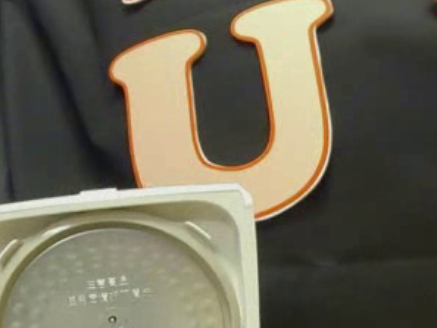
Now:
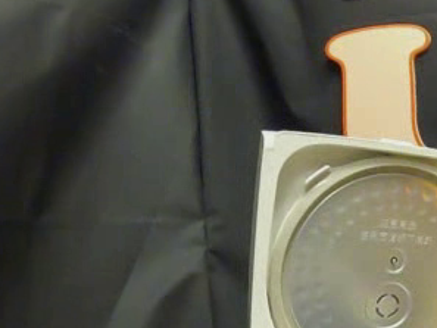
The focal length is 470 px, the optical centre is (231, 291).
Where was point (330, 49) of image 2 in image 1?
[113, 70]
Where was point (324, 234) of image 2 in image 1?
[29, 307]
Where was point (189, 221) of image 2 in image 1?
hidden
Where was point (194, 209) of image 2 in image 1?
hidden
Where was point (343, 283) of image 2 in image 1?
out of view
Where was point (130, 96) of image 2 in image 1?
out of view
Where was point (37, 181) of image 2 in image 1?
out of view
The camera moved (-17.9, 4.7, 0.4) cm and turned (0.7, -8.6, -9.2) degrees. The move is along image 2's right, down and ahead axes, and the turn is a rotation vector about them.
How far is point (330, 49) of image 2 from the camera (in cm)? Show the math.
Match in image 1: (113, 70)
Lens distortion: too large to triangulate
Depth ≈ 65.5 cm
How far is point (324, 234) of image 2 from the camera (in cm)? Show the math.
Match in image 1: (29, 307)
Lens distortion: too large to triangulate
Depth ≈ 36.4 cm
